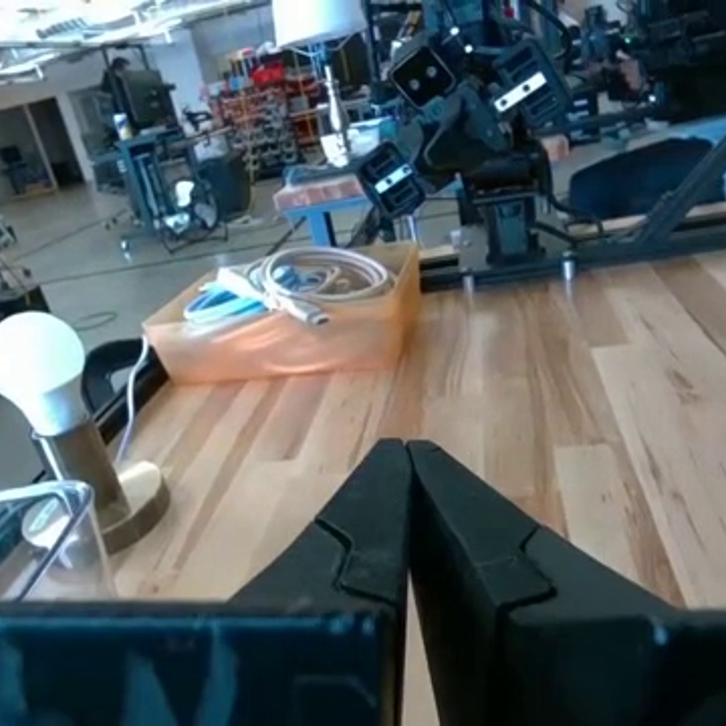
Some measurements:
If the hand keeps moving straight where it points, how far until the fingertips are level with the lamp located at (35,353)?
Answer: Approximately 0.283 metres.
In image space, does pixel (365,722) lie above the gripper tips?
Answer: No.
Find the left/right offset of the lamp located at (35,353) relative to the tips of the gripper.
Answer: Probably 0.206 metres to the left.
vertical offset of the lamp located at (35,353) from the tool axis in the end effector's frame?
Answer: The gripper should go 0.073 metres down.
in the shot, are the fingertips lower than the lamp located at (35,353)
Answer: Yes.
